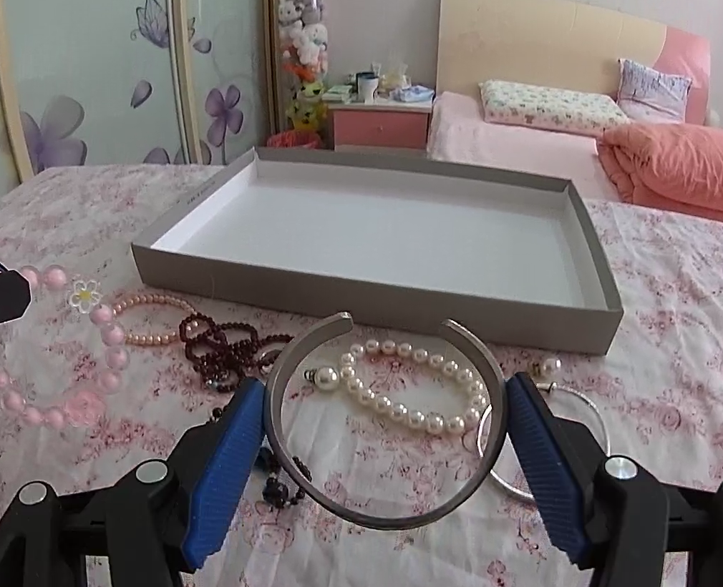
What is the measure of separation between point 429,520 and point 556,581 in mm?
89

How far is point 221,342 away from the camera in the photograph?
0.25 m

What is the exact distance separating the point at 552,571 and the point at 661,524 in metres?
0.12

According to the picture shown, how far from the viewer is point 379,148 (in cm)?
198.5

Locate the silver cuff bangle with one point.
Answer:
[381, 510]

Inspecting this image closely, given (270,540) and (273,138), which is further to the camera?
(273,138)

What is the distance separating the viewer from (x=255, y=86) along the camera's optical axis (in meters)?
2.04

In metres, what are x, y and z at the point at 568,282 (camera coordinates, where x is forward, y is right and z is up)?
(0.303, 0.153, 0.007)

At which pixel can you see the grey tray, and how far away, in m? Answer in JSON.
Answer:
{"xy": [374, 303], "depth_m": 0.256}

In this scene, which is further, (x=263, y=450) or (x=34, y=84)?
(x=34, y=84)

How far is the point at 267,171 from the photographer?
0.45 metres

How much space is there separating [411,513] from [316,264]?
20.1 cm

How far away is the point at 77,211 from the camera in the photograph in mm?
419

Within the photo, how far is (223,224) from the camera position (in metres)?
0.38

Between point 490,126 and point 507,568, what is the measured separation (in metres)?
1.73

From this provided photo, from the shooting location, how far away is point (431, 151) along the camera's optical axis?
4.869 feet

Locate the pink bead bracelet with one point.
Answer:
[108,337]

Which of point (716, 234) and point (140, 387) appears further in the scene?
point (716, 234)

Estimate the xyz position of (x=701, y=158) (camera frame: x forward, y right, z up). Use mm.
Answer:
(898, 922, 358)

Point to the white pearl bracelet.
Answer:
(424, 414)

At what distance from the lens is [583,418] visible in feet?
0.68
